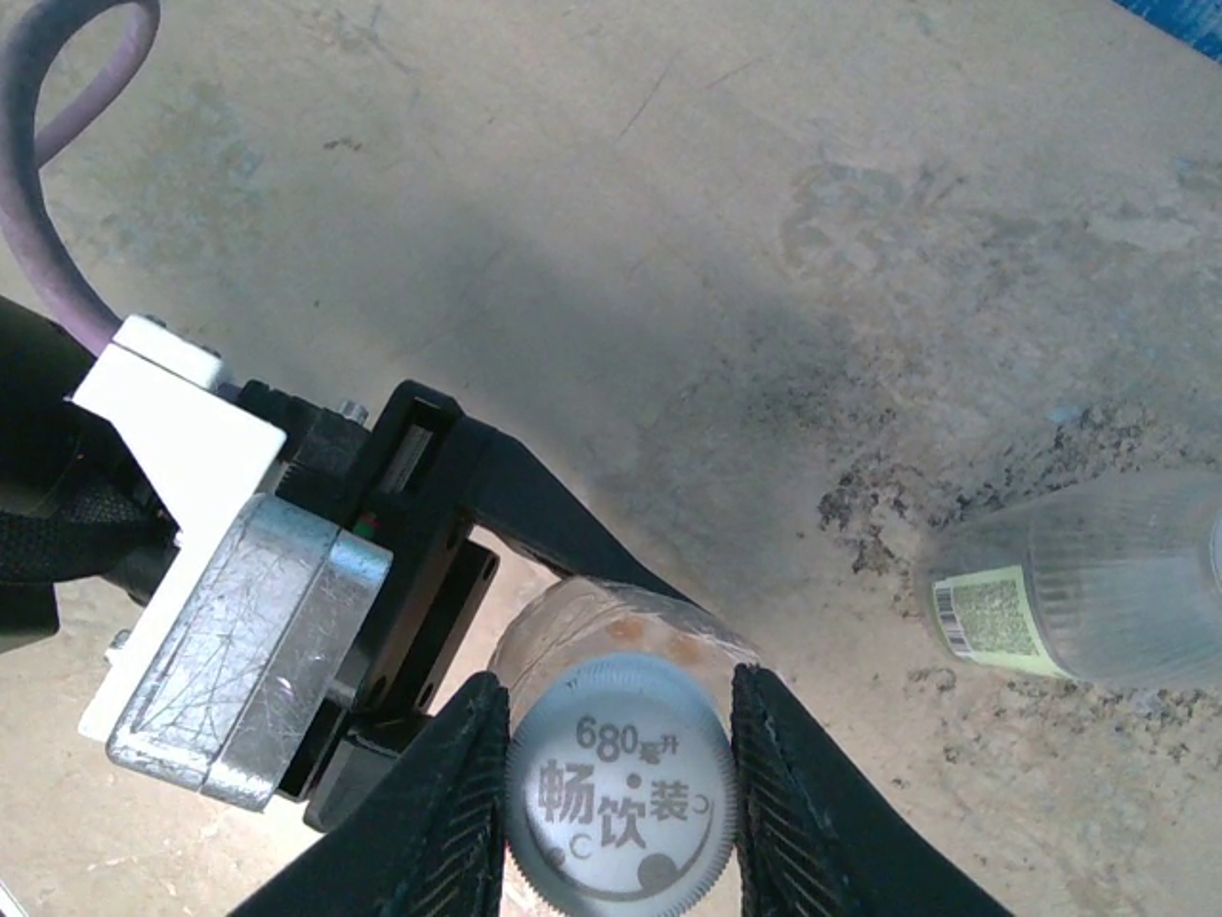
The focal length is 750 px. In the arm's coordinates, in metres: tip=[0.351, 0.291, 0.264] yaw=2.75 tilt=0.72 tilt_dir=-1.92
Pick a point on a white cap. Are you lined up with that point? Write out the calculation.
White cap: pixel (621, 803)
Going straight down, the gripper lands at: (622, 709)
Gap right in the picture ≈ 0.000 m
Gap up in the picture ≈ -0.010 m
Picture right, in the arm's axes = (cos(yaw), sin(yaw)) = (cos(2.75), sin(2.75)) = (-0.924, 0.382)
Picture up, in the arm's axes = (-sin(yaw), cos(yaw)) = (-0.382, -0.924)
Move = gap right × picture right + gap up × picture up = 0.000 × (-0.924, 0.382) + (-0.010) × (-0.382, -0.924) = (0.004, 0.009) m
Goal = tip + move = (0.351, 0.291) + (0.004, 0.009) = (0.355, 0.300) m
Distance to move = √(0.004² + 0.009²) = 0.010 m
Lined up (within 0.02 m)? 0.010 < 0.02, so yes
